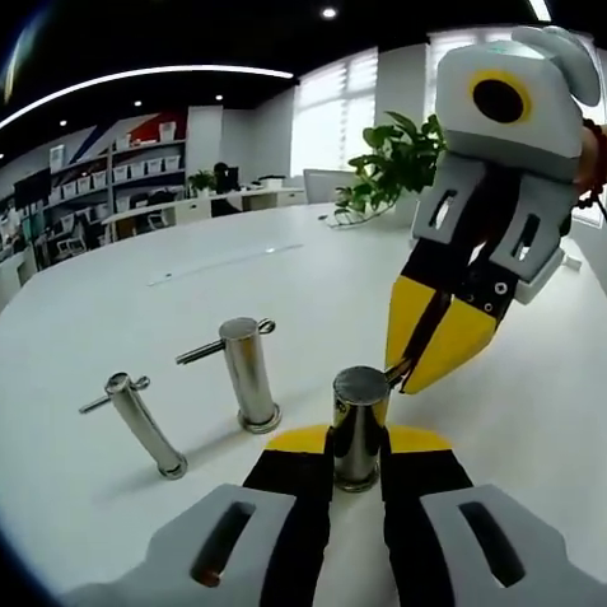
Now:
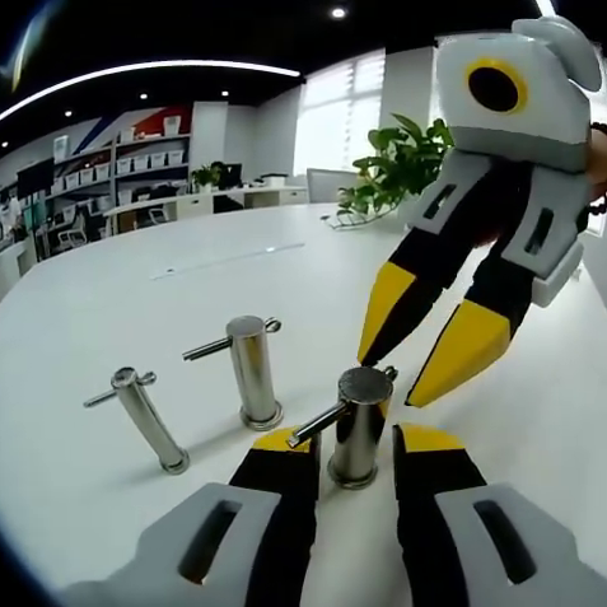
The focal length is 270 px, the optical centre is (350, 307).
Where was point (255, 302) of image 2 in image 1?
[252, 303]
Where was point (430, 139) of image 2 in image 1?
[425, 135]
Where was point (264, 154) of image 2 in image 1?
[260, 157]
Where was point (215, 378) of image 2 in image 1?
[210, 381]
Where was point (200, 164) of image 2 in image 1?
[197, 169]
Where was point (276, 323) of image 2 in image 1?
[270, 324]
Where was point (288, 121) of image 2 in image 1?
[283, 123]
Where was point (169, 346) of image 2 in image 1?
[164, 351]
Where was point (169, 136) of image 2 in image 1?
[165, 142]
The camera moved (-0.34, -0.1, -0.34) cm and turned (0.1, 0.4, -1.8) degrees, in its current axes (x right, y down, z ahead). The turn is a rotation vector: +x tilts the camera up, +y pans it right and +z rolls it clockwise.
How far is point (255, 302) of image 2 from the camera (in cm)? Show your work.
In image 1: (252, 303)
Lens distortion: small
Without the rotation = (252, 303) rotated by (-0.1, -0.4, 1.8) degrees = (250, 300)
Parallax in x = 250 - 255 = -5 px, too small to triangulate
Estimated depth ≈ 28.0 cm
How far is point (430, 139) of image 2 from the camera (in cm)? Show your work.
In image 1: (425, 135)
Lens distortion: too large to triangulate
Estimated depth ≈ 67.8 cm
